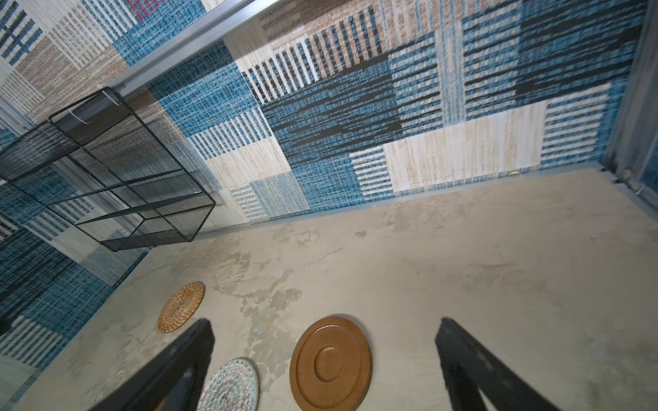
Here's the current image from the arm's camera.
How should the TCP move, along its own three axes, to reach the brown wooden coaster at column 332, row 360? Right by 0.8 cm, down by 21.7 cm, forward by 12.2 cm
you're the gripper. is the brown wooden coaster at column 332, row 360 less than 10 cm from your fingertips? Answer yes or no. No
